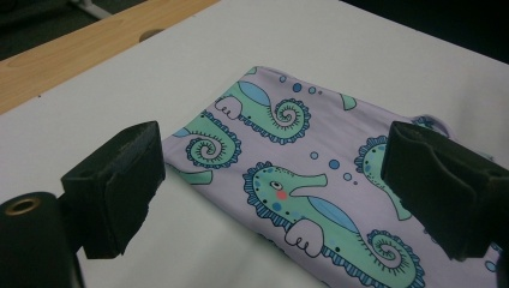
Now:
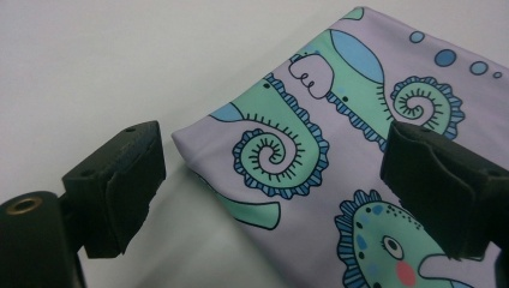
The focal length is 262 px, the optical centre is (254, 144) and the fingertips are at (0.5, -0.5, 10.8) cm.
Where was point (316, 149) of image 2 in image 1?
[233, 145]
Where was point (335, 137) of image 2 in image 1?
[244, 137]
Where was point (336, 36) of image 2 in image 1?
[242, 84]
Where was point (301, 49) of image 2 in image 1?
[222, 94]
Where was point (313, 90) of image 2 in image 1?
[230, 115]
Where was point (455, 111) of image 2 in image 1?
[306, 113]
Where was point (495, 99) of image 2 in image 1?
[322, 104]
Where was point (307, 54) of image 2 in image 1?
[225, 97]
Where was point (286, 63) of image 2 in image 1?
[213, 103]
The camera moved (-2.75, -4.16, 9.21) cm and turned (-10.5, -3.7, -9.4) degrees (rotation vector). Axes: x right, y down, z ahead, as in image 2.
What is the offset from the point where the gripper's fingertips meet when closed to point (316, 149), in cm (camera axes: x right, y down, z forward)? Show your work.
Match in image 1: (233, 145)
Lens distortion: small
Without the rotation = (233, 145) rotated by (10.5, 3.7, 9.4) degrees = (254, 95)
Parallax in x = 254 − 316 = -62 px
Pixels from centre = 254 − 254 = 0 px
Depth = (focal length × move right − pixels from centre × move ahead) / parallax = (262 × (-2.75) − 0 × 9.21) / (-62) = (-720.5 − 0) / (-62) = -720.5 / (-62) = 11.6 cm
Right of the camera = (x − centre x) × depth / focal length = (316 − 254) × 11.6 / 262 = 2.7 cm
Down from the camera = (y − centre y) × depth / focal length = (149 − 144) × 11.6 / 262 = 0.2 cm
From the fingertips = (right, down, depth) − fingertips = (2.7, 0.2, 11.6) − (0.5, -0.5, 10.8) = (2.2, 0.7, 0.8) cm
Between the fingers? maybe
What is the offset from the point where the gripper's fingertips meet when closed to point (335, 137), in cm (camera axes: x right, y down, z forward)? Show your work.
Match in image 1: (244, 137)
Lens distortion: small
Without the rotation = (244, 137) rotated by (10.5, 3.7, 9.4) degrees = (266, 88)
Parallax in x = 266 − 335 = -69 px
Pixels from centre = 266 − 254 = 12 px
Depth = (focal length × move right − pixels from centre × move ahead) / parallax = (262 × (-2.75) − 12 × 9.21) / (-69) = (-720.5 − 110.52) / (-69) = -831.02 / (-69) = 12.0 cm
Right of the camera = (x − centre x) × depth / focal length = (335 − 254) × 12.0 / 262 = 3.7 cm
Down from the camera = (y − centre y) × depth / focal length = (137 − 144) × 12.0 / 262 = -0.3 cm
From the fingertips = (right, down, depth) − fingertips = (3.7, -0.3, 12.0) − (0.5, -0.5, 10.8) = (3.2, 0.2, 1.2) cm
Between the fingers? maybe
